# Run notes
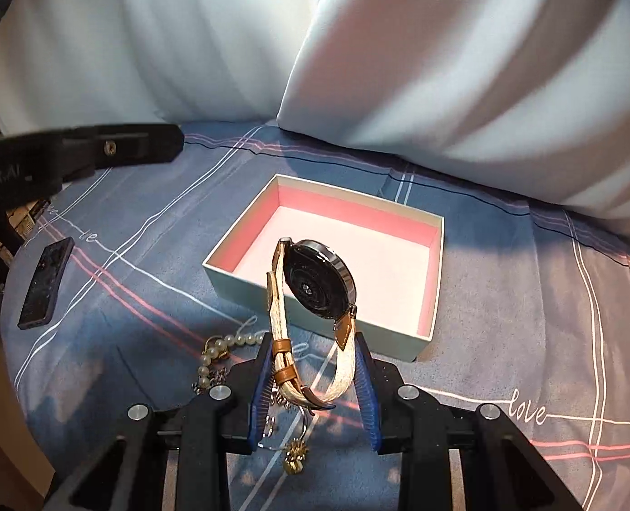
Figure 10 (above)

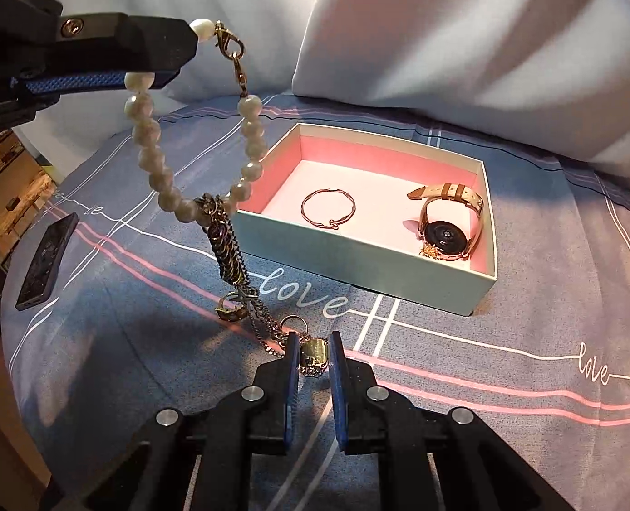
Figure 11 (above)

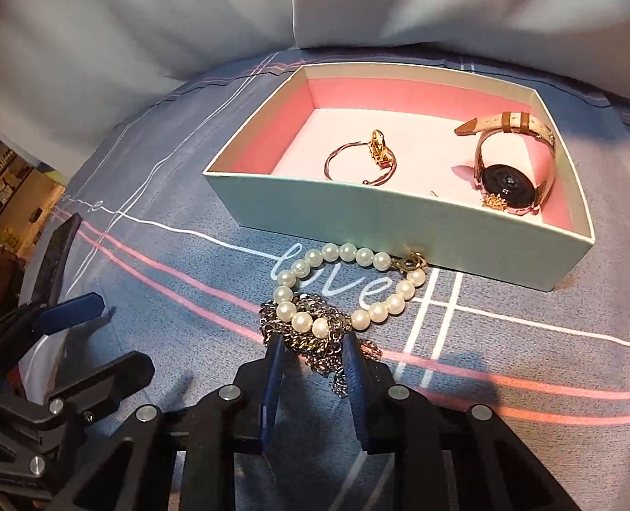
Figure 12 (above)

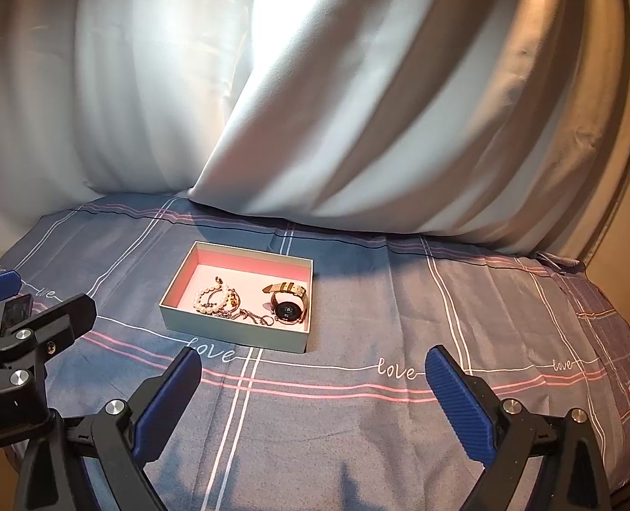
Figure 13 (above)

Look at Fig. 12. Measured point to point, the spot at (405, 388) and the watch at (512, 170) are six inches apart.
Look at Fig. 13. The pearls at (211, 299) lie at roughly sixteen inches from the camera.
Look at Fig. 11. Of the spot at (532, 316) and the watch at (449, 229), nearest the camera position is the spot at (532, 316).
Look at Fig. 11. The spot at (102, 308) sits eight inches from the camera.
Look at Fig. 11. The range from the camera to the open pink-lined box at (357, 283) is eight inches.
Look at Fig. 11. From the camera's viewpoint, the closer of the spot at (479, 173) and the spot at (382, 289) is the spot at (382, 289).
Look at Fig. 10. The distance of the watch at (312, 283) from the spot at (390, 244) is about eight inches.
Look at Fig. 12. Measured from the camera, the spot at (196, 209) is eight inches away.
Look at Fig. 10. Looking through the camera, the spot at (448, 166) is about fourteen inches away.
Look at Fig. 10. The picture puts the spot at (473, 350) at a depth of nine inches.
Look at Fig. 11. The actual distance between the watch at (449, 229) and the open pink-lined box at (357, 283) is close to four inches.
